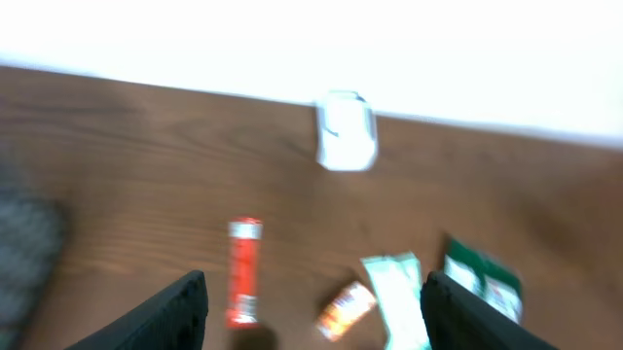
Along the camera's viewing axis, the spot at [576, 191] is 67.9 cm out.
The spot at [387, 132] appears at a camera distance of 65.7 cm.
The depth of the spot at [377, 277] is 47.6 cm.
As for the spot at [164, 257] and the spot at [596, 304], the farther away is the spot at [596, 304].
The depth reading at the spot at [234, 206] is 50.6 cm.
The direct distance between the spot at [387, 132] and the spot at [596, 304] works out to 47.2 cm.
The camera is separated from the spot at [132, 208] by 47.2 cm.
